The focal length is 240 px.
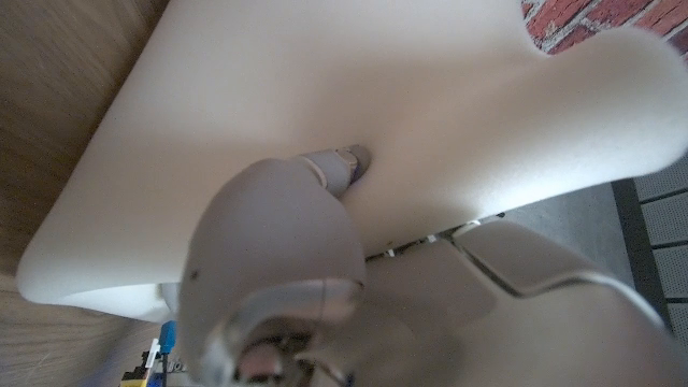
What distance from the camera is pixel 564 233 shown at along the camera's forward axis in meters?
1.051

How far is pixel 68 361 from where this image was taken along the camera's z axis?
0.223 m

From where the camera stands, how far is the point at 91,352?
0.247m
